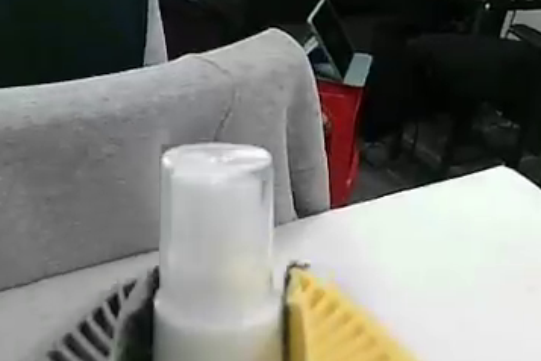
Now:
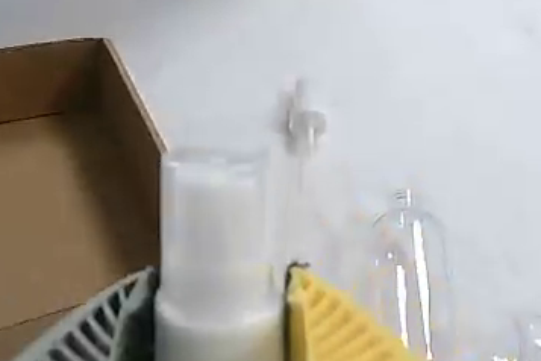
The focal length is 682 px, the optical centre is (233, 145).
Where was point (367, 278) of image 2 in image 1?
out of view
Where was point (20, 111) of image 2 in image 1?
out of view
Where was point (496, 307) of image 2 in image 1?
out of view
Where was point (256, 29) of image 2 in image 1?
hidden
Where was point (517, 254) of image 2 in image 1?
out of view
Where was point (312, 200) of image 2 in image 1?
out of view
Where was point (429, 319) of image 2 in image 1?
out of view
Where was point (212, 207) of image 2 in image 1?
moved
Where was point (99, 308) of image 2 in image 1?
on the gripper
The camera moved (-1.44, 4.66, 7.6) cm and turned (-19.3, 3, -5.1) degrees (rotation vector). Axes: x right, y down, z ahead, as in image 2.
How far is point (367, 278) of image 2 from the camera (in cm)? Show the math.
Same point in image 1: out of view, so can't triangulate
Estimated depth ≈ 32.7 cm
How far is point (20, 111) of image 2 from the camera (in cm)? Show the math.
Same point in image 1: out of view, so can't triangulate
Estimated depth ≈ 37.6 cm
